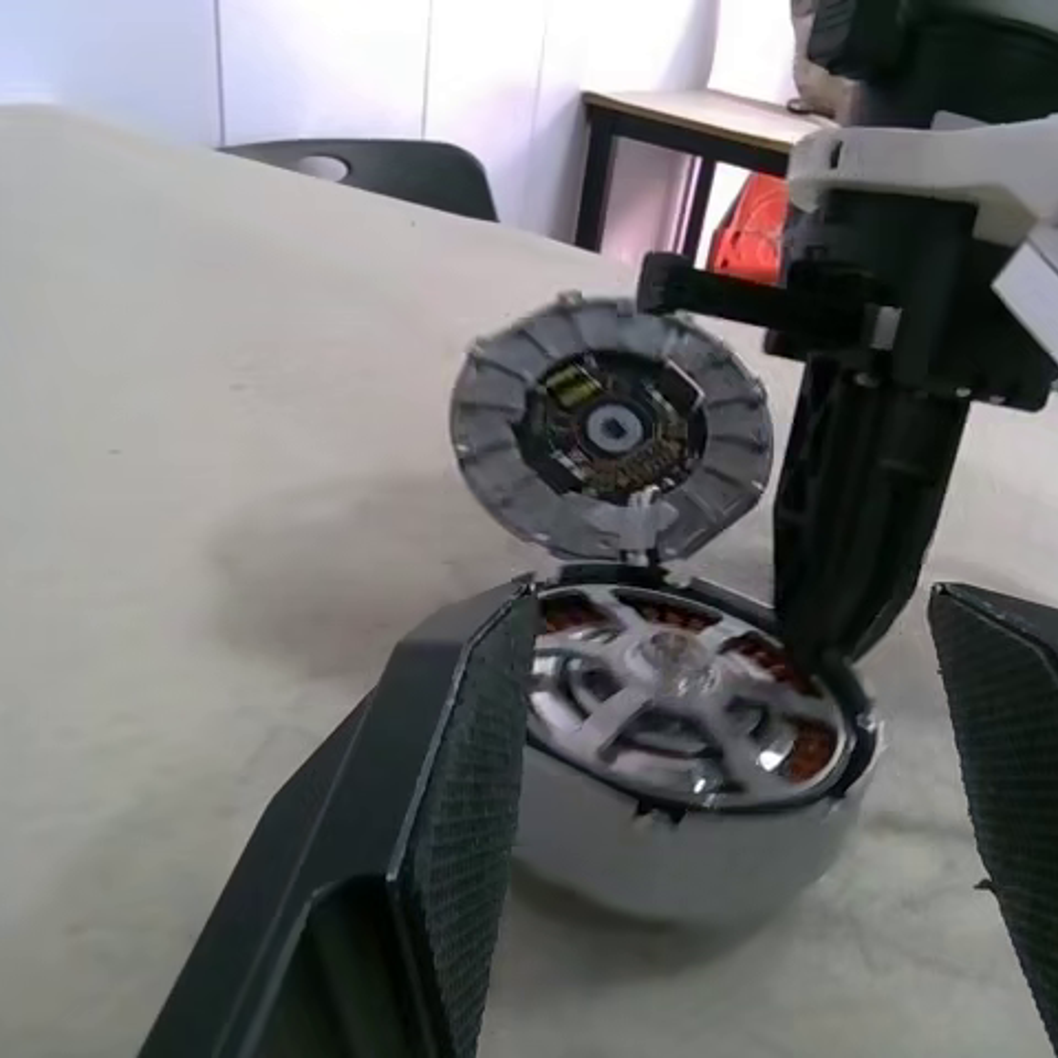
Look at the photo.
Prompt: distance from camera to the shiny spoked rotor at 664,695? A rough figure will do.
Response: 18 centimeters

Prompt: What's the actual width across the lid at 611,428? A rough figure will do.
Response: 8 centimeters

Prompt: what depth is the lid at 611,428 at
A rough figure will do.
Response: 21 centimeters

